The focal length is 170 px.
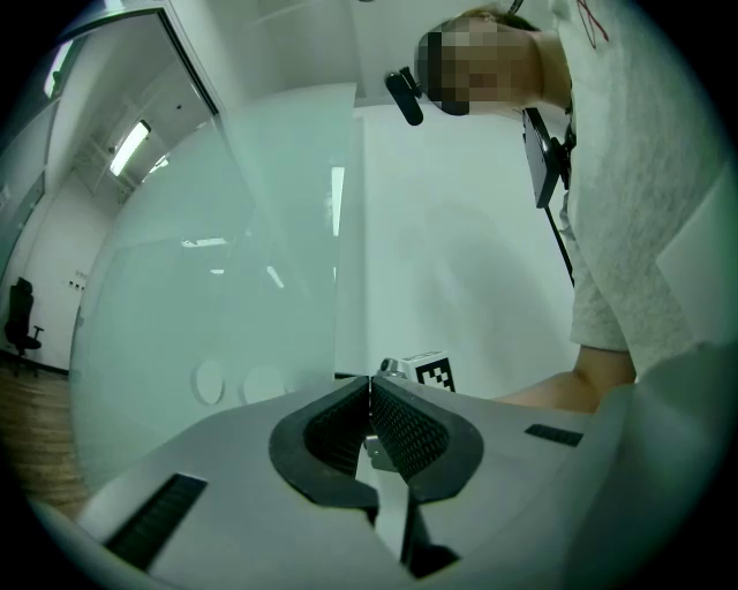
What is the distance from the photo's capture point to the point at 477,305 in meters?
0.365

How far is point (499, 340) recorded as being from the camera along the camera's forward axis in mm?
343

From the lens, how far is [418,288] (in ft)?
1.289

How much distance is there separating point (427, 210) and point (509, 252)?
243 mm

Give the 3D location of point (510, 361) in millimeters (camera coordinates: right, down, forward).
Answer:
(338, 162, 333)

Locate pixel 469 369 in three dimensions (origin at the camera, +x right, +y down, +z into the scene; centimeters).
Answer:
(23.2, 17.3, 34.7)

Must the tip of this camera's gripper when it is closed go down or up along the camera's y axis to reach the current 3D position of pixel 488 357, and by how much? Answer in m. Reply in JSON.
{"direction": "down", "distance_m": 0.095}

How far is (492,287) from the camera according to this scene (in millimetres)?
365

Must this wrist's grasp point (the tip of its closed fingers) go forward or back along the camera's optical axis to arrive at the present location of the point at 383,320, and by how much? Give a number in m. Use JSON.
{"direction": "forward", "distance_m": 0.277}

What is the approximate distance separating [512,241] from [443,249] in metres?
0.198

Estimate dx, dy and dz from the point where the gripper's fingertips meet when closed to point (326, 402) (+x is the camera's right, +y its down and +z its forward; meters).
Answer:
(-0.028, 0.000, -0.035)

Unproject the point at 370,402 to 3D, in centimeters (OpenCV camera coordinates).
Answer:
(0.1, 6.8, 9.8)

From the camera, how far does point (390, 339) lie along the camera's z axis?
0.378 meters

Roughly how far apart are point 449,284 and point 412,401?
1.182 feet

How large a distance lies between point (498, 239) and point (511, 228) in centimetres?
5.9

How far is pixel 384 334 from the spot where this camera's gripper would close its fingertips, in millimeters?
276

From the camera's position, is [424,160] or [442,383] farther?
[424,160]

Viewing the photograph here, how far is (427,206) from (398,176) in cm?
14.4

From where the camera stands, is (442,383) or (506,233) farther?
(506,233)

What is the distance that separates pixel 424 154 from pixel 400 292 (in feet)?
1.568

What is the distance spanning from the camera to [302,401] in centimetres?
7.3

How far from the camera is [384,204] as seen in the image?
1.499 feet

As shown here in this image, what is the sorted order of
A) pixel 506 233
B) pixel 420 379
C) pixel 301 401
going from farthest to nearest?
pixel 506 233
pixel 420 379
pixel 301 401

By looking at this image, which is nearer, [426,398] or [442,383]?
[426,398]

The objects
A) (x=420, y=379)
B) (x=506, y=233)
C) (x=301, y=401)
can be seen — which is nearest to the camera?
(x=301, y=401)

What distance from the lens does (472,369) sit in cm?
34.6

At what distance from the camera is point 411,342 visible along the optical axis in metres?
0.371
